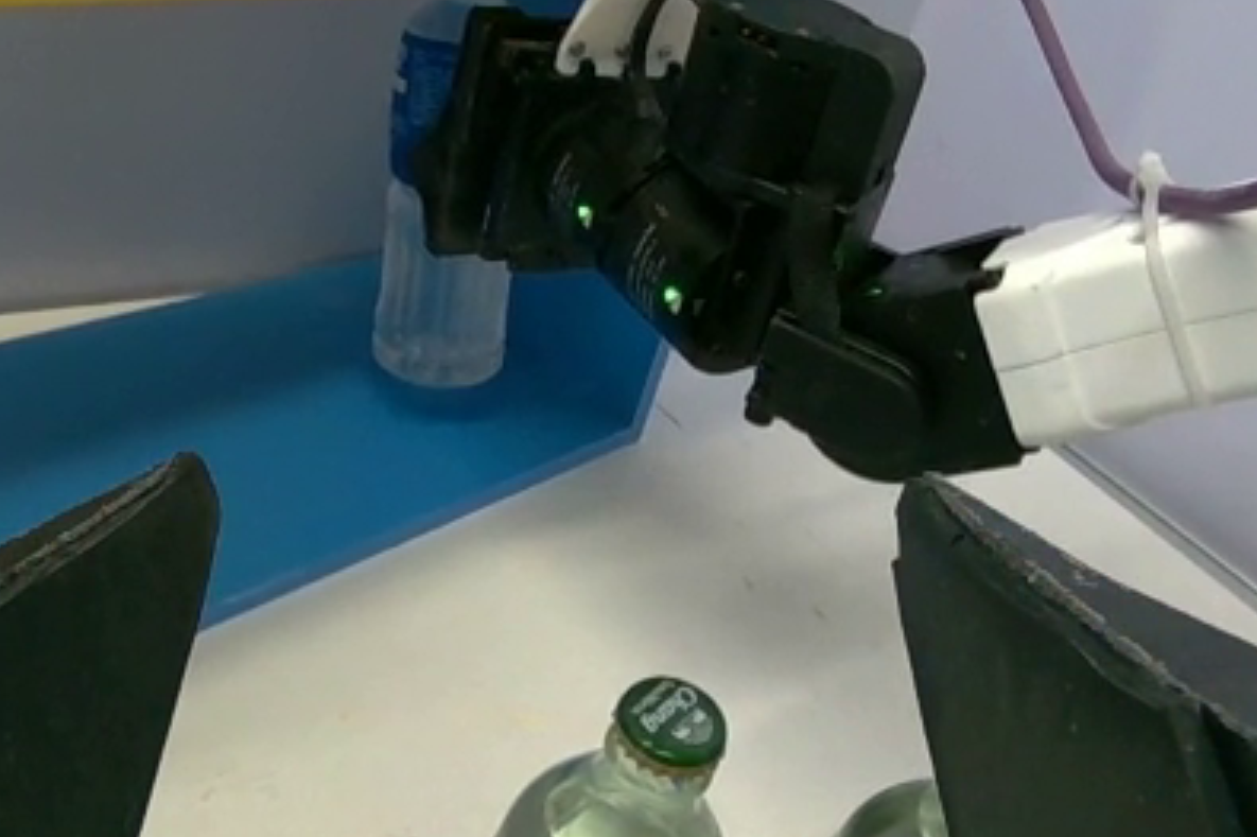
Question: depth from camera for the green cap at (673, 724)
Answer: From the lens, the green cap at (673, 724) is about 29.7 centimeters away.

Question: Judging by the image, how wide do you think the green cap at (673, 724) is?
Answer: The physical width of the green cap at (673, 724) comes out to 2.7 centimeters.

